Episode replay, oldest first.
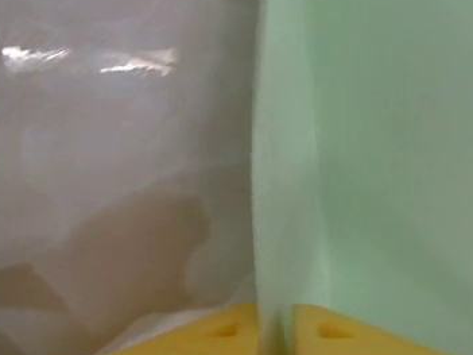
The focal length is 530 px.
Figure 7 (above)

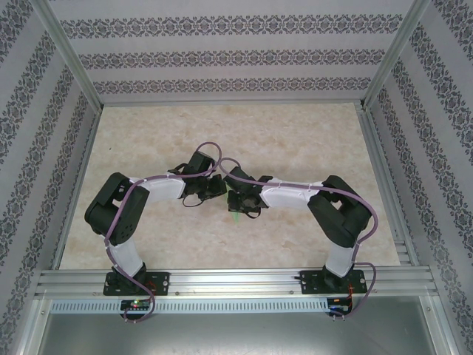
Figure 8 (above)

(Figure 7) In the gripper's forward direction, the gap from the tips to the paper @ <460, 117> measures 2 inches.
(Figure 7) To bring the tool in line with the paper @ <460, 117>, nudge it right.
